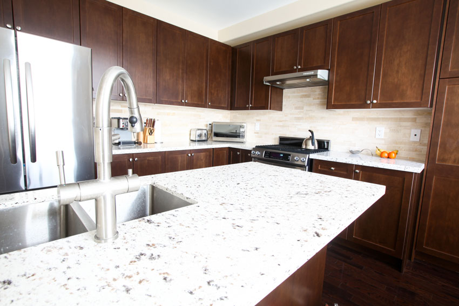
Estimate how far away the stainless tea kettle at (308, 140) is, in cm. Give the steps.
Opposite edges: (309, 129), (309, 149)
Physical size ≈ 24.2 cm
Size in the image = 149 − 129 = 20 px
Focal length ≈ 250 px
Distance = focal length × physical size ÷ size in the image = 250 × 24.2 ÷ 20 = 302.5 cm
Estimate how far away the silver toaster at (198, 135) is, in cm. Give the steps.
Opposite edges: (189, 135), (207, 135)
Physical size ≈ 26.5 cm
Size in the image = 207 − 189 = 18 px
Distance = focal length × physical size ÷ size in the image = 250 × 26.5 ÷ 18 = 368.1 cm
